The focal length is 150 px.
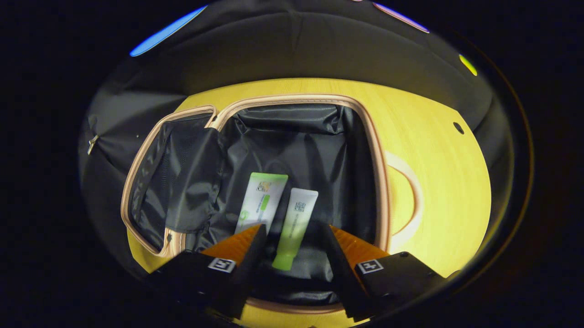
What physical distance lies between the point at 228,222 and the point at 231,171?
0.297ft

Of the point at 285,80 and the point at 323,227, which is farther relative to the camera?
the point at 285,80

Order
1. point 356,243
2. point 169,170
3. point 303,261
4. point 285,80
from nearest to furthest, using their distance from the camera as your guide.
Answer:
point 356,243 → point 303,261 → point 169,170 → point 285,80

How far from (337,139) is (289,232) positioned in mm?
166

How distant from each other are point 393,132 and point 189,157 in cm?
36.3

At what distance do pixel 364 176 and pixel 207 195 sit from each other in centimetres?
20.5

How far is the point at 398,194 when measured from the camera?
0.597 feet

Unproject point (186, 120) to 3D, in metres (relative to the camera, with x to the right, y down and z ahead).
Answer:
(-0.213, -0.109, 0.223)

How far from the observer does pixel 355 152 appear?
0.596 feet

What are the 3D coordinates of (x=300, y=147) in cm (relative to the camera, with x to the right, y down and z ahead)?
(1.3, -3.7, 22.4)

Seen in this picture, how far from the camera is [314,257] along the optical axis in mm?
145

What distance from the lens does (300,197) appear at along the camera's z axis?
18.2 cm

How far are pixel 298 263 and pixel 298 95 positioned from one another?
255 mm

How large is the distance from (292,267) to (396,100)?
46.8cm

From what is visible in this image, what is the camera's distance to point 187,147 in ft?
0.62

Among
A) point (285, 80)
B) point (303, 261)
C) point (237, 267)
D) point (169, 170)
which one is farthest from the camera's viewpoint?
point (285, 80)

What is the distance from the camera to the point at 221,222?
179mm

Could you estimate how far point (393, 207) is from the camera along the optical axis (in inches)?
6.86

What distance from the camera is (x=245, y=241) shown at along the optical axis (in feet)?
0.35

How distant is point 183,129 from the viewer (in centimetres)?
21.6

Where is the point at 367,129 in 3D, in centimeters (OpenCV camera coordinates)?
(9.3, -5.5, 15.8)

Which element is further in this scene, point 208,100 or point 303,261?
point 208,100
